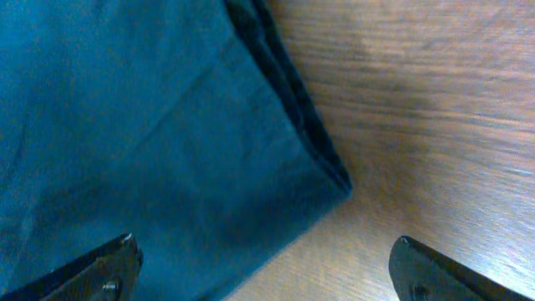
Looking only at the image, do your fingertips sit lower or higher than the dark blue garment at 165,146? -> Lower.
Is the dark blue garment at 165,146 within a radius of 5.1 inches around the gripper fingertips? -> Yes.
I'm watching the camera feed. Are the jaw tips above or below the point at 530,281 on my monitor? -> Above.
